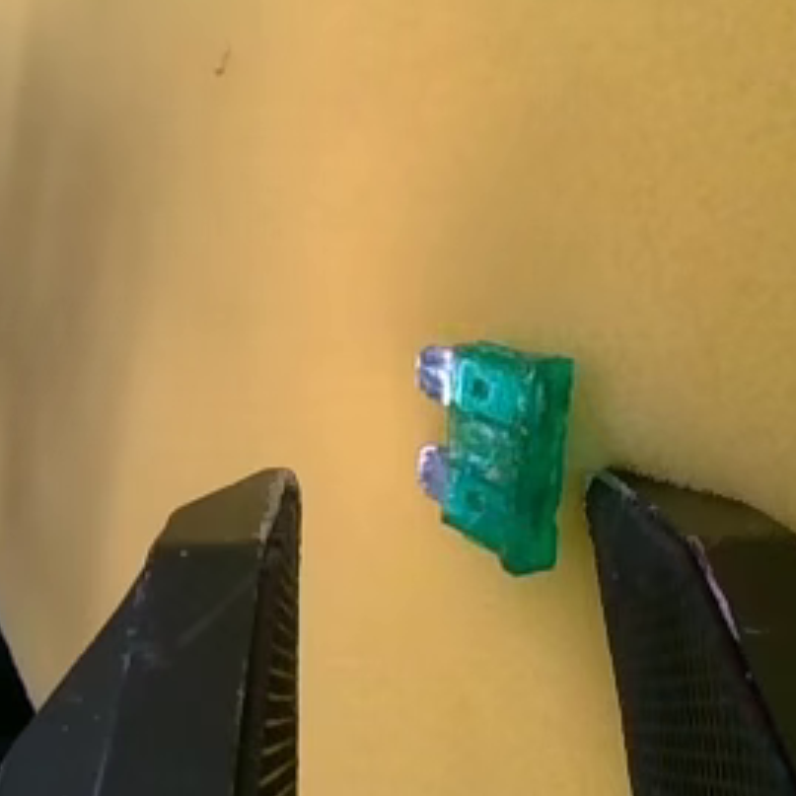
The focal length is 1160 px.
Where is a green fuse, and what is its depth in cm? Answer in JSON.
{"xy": [507, 454], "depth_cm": 10.0}
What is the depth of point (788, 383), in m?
0.079
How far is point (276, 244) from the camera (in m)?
0.140
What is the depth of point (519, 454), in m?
0.099
